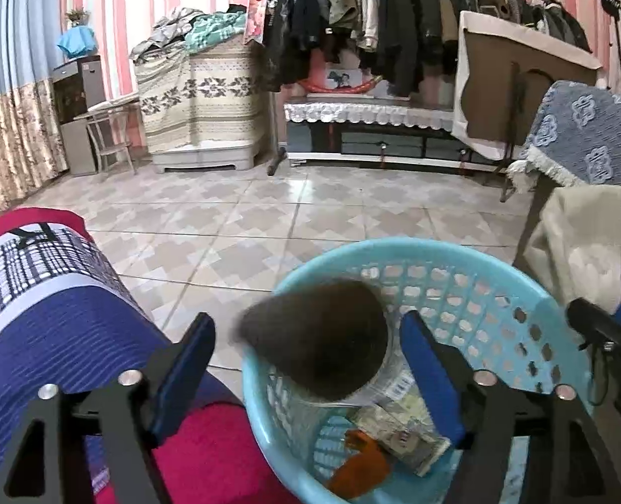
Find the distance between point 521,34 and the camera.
1.03m
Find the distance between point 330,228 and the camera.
1.27m
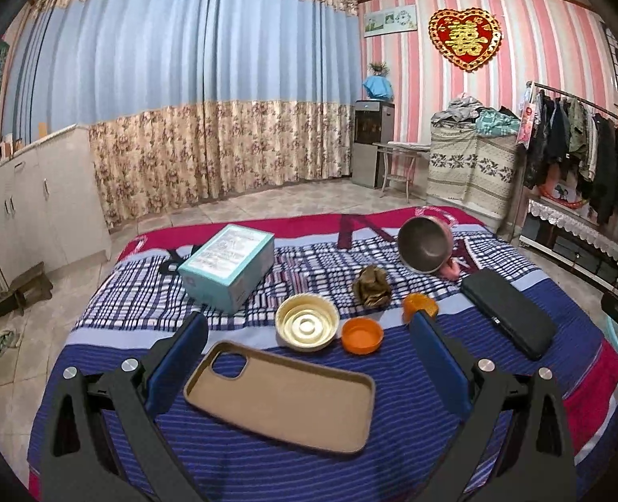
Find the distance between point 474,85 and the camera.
1.58m
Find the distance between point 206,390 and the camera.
0.17m
